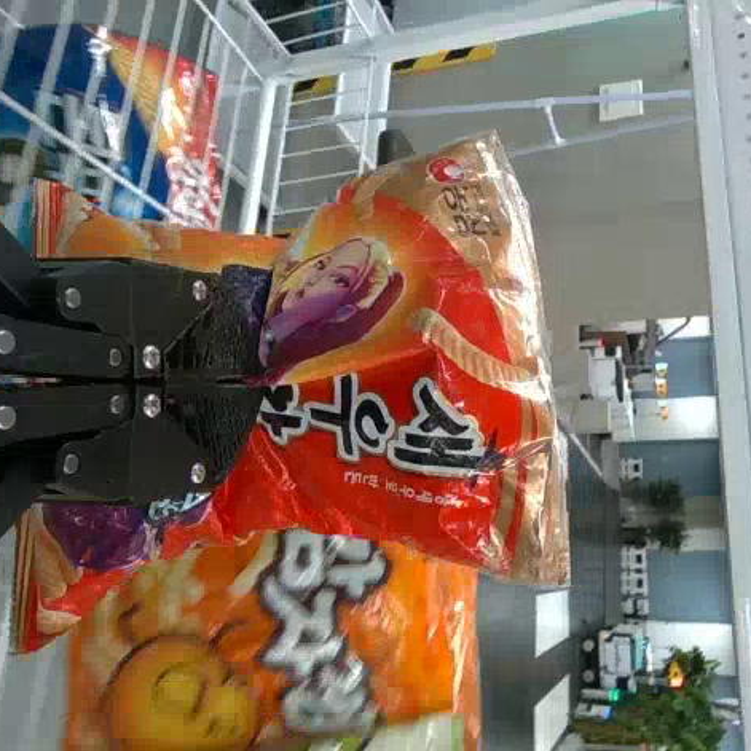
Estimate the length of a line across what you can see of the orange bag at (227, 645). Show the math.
Physical size ≈ 21.0 cm
Opposite edges: (69, 651), (475, 638)
Apparent size = √((475 - 69)² + (651 - 638)²) = 406 px
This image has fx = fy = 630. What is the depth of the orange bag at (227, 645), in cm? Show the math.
Depth = focal length × physical size / apparent size = 630 × 21.0 / 406 = 32.6 cm
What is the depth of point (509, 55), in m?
1.903
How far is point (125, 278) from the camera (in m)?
0.119
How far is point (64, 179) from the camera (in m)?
0.408
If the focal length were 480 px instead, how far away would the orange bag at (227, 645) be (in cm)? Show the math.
Depth = focal length × physical size / apparent size = 480 × 21.0 / 406 = 24.8 cm
